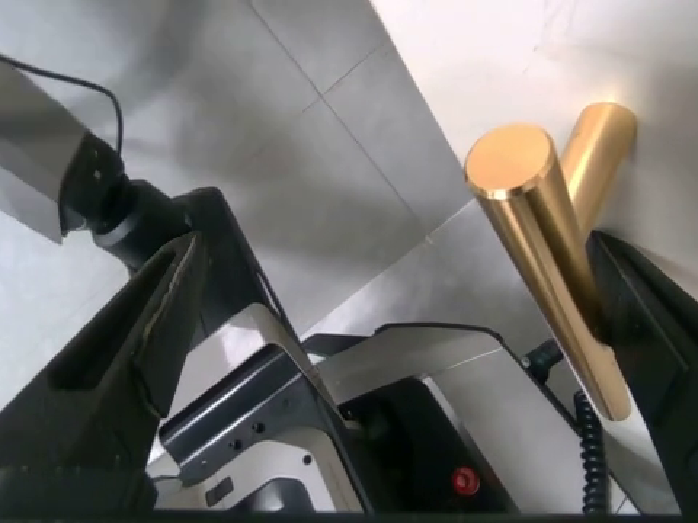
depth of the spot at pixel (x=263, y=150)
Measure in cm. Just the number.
66
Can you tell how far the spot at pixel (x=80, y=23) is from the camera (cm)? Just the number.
49
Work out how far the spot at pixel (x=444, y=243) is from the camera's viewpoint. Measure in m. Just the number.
0.89
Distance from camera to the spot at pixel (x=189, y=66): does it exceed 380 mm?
Yep.
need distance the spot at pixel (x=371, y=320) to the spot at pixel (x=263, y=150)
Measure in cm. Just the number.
40
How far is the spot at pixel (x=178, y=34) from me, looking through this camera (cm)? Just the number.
52
